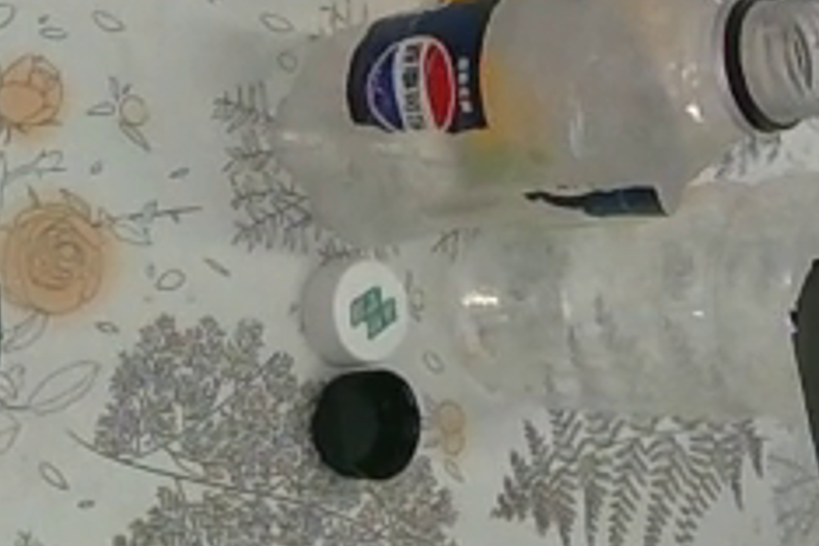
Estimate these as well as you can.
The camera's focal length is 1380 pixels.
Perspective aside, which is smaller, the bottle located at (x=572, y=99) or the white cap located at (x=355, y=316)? The white cap
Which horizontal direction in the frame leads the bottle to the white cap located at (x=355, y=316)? Left
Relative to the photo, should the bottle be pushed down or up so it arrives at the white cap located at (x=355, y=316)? Down
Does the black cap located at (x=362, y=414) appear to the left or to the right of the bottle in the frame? Left
